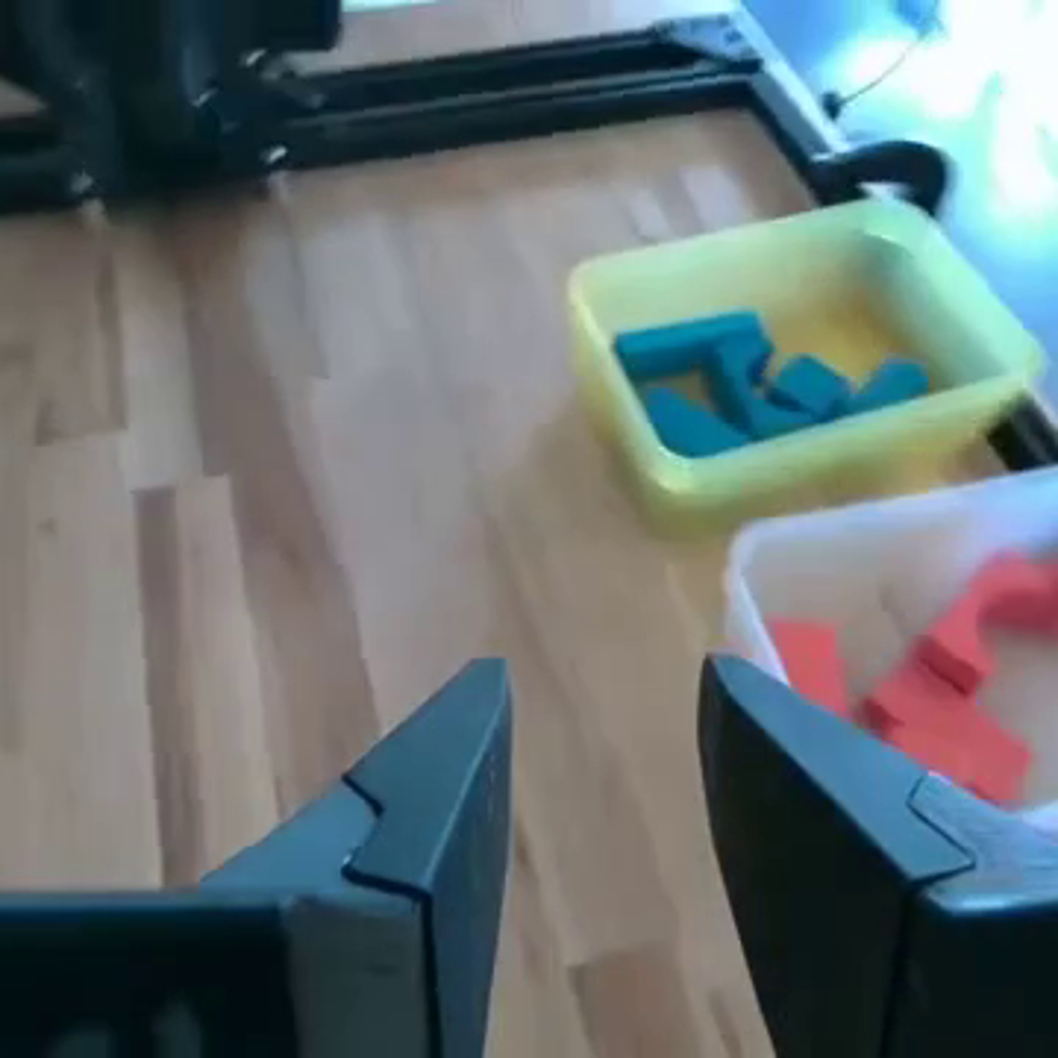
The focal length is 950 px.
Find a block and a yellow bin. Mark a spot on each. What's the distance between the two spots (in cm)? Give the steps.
Block: at (692, 430), depth ~ 43.3 cm
Yellow bin: at (862, 289), depth ~ 50.8 cm
Gap across the image ~ 13.4 cm
Depth gap = 50.8 - 43.3 = 7.5 cm
Straight-line distance = sqrt(gap across the image**2 + depth gap**2) = sqrt(13.4**2 + 7.5**2) = 15.4 cm
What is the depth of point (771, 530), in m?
0.361
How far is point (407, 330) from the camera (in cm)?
50.5
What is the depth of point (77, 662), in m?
0.391
